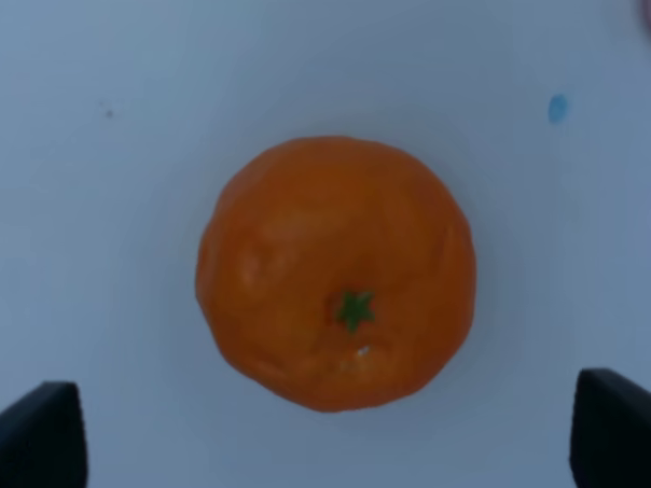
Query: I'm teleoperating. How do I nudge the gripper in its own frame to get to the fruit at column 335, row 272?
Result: Right: 0.1 in, then up: 0.3 in, then forward: 1.8 in.
